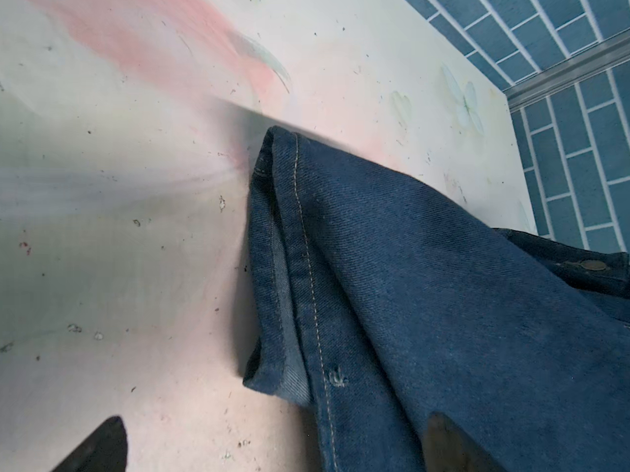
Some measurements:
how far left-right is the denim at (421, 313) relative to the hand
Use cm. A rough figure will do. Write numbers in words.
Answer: eight centimetres to the right
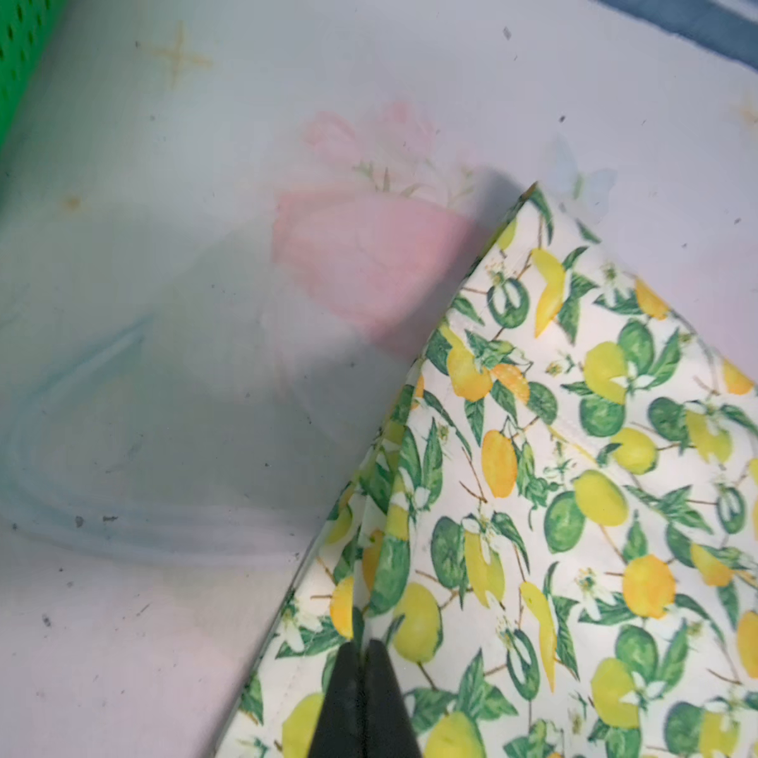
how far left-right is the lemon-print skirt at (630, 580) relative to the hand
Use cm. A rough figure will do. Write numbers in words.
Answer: eleven centimetres to the right
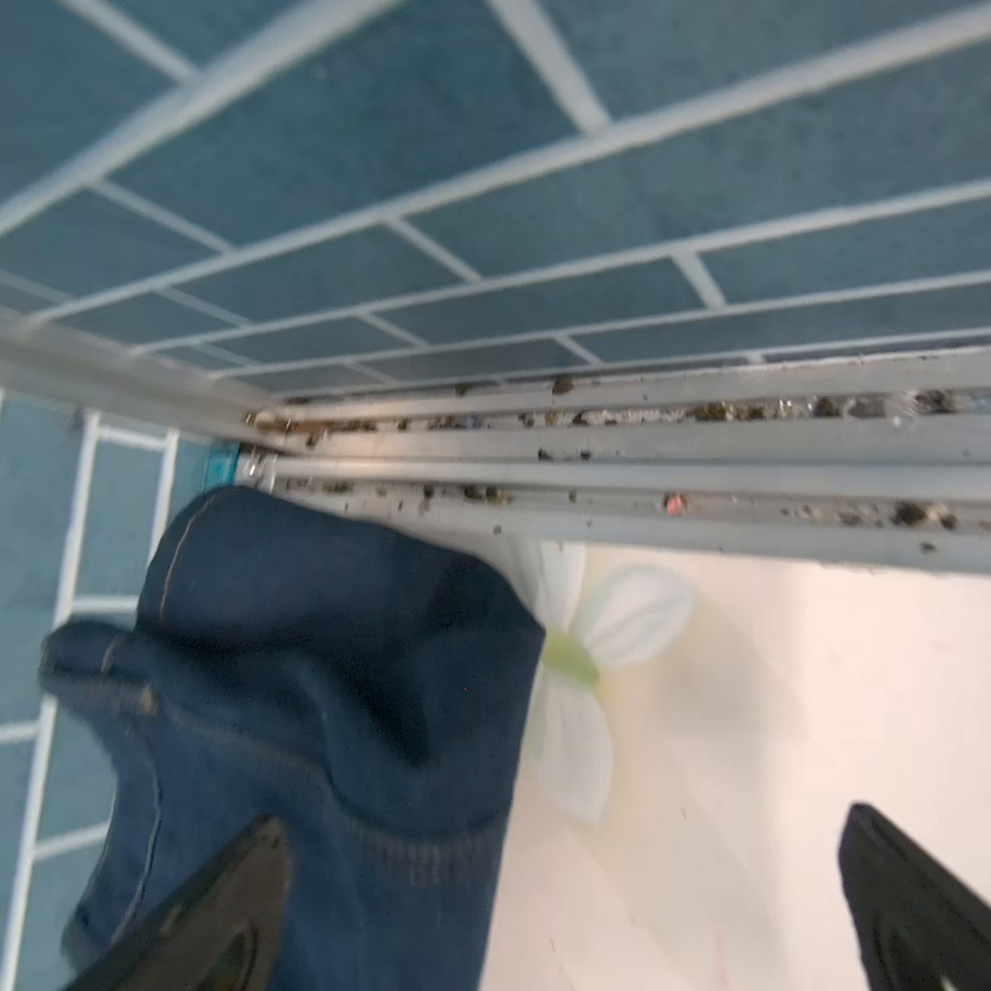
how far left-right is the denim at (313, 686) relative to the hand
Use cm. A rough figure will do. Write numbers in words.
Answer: eight centimetres to the left
